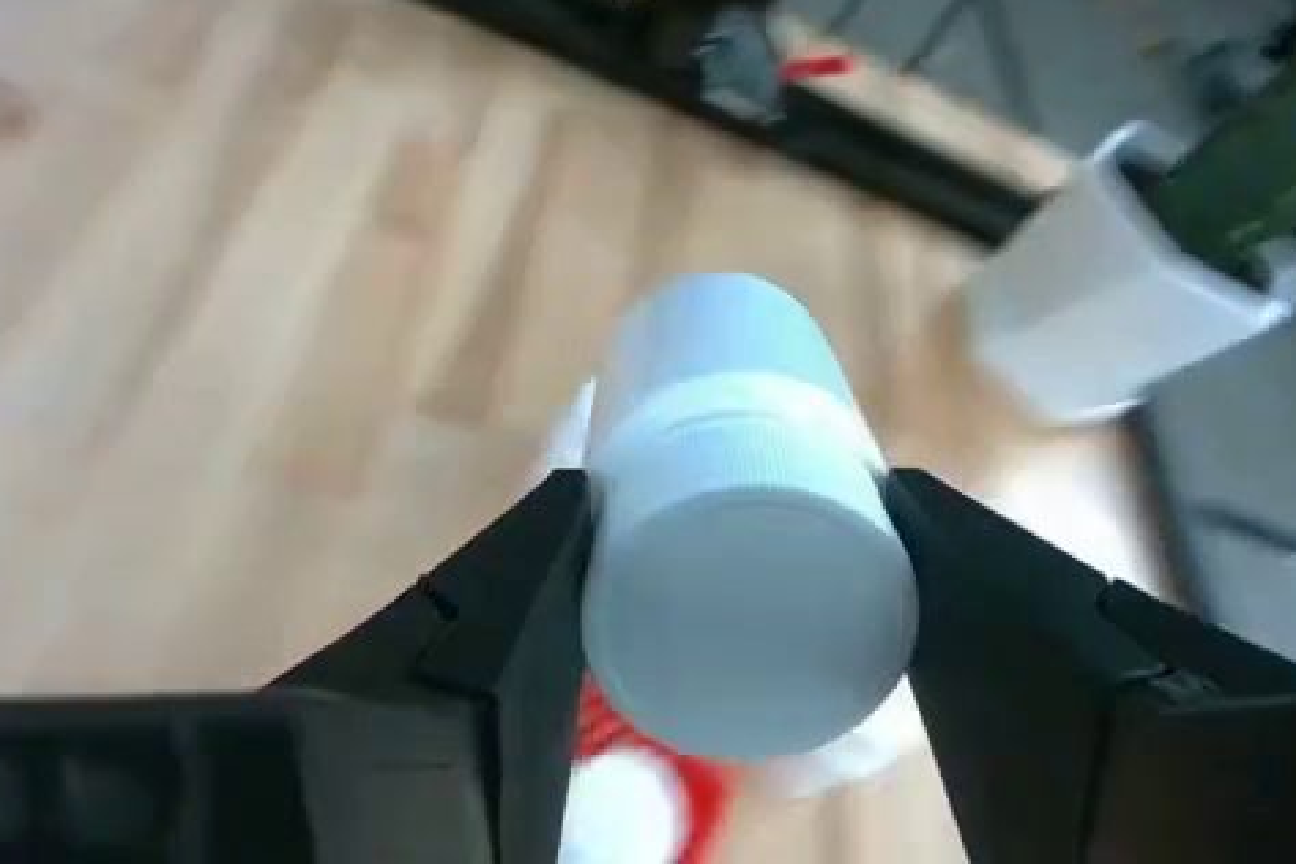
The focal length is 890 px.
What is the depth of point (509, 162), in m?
0.490
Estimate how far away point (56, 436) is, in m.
0.310
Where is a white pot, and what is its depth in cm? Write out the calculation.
Position in the image: (1100, 307)
Opposite edges: (1042, 209), (1196, 360)
Size in the image = sqrt((1196 - 1042)^2 + (360 - 209)^2) = 216 px
True size: about 12.0 cm
Distance from the camera = focal length * true size / size in the image = 890 * 12.0 / 216 = 49.4 cm
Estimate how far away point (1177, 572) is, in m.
0.525
